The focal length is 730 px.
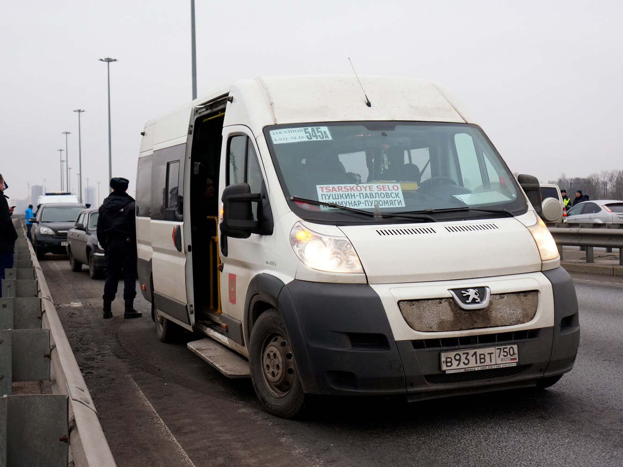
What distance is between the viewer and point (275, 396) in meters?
4.95

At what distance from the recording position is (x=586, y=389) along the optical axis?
5.41 meters

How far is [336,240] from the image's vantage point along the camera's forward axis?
4.55 metres

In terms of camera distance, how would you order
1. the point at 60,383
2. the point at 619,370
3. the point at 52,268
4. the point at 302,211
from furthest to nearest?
1. the point at 52,268
2. the point at 619,370
3. the point at 302,211
4. the point at 60,383

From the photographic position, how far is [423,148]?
544 centimetres

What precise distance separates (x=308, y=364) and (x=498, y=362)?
3.78ft

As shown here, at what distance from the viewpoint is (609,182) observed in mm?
61003

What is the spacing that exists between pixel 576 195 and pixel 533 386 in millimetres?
22732

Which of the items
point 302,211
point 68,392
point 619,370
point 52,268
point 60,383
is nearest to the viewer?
point 68,392

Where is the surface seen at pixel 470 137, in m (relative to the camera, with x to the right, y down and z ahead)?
(1.23, -0.74, 5.70)

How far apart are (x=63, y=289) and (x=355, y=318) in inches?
425

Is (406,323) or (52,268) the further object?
(52,268)

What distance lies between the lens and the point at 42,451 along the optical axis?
9.88 ft

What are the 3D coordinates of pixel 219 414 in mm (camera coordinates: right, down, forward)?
(-639, 1259, 5083)

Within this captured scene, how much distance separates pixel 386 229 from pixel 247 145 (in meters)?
1.44

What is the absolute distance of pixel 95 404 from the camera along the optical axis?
5.58 metres

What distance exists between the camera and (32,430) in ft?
9.82

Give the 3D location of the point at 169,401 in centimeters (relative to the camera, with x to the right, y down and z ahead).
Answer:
(-107, 127, 552)

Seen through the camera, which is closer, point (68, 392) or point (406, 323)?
point (68, 392)

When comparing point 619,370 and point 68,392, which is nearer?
point 68,392

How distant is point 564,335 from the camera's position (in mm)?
4689

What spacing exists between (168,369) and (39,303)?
4.28 ft

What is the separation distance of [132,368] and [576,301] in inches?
158
